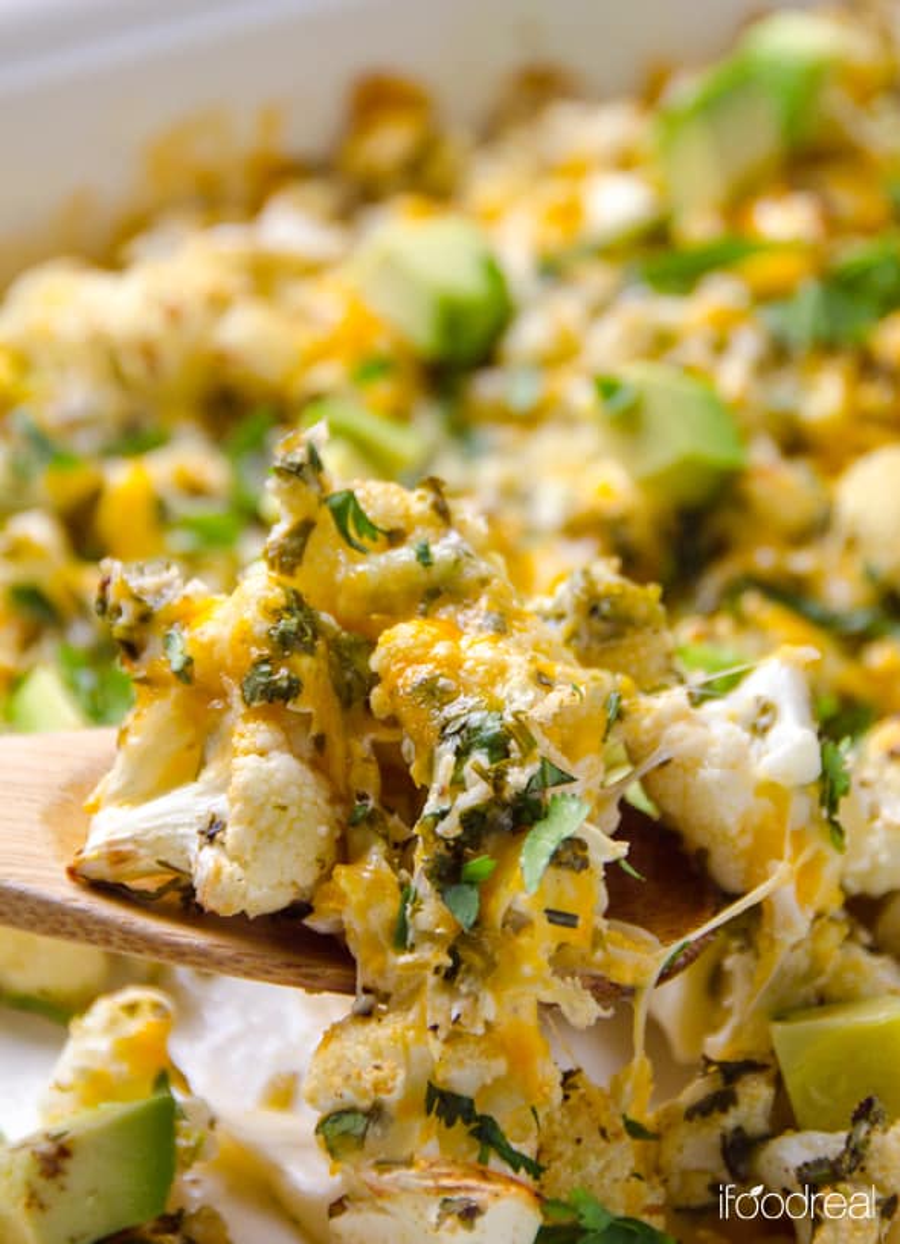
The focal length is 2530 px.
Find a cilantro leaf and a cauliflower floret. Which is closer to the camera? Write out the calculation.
Cilantro leaf: at (697, 261), depth ≈ 51.8 cm
Cauliflower floret: at (228, 825), depth ≈ 32.4 cm
Comparison: 32.4 < 51.8
Answer: cauliflower floret
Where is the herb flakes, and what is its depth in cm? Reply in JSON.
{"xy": [549, 837], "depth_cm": 30.7}
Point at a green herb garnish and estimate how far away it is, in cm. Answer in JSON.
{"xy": [478, 1128], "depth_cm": 31.7}
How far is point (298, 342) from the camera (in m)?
0.511
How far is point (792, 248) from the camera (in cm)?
51.4
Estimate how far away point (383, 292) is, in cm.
51.5
